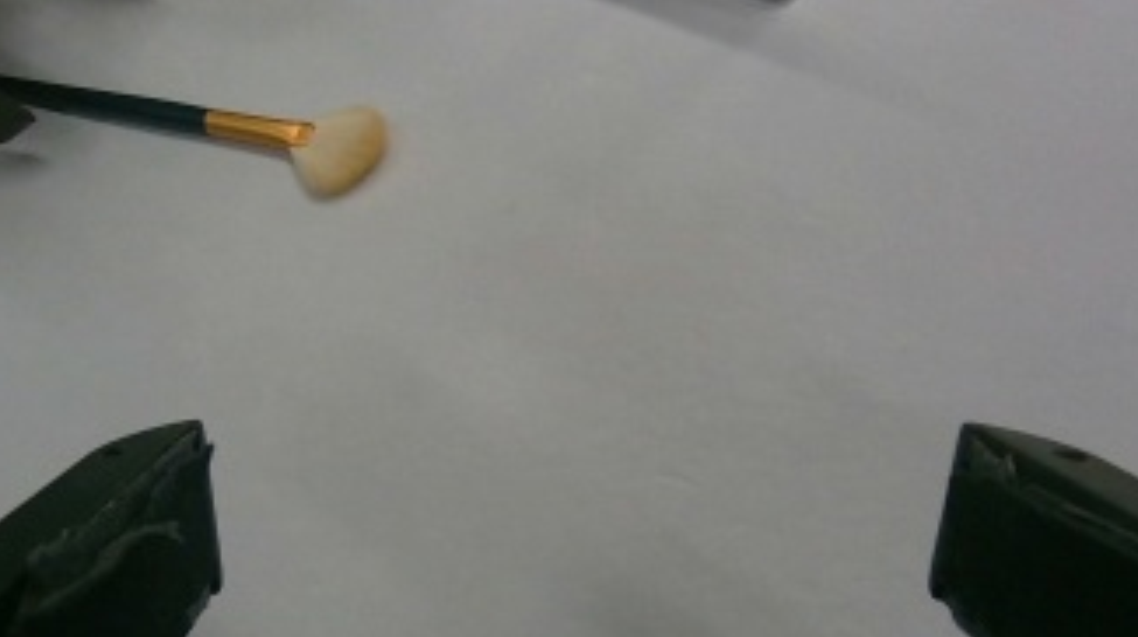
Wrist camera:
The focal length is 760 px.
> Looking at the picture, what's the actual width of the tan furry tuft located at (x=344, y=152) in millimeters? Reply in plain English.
Maybe 30 mm.
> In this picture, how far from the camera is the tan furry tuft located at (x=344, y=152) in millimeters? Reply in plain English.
About 219 mm.
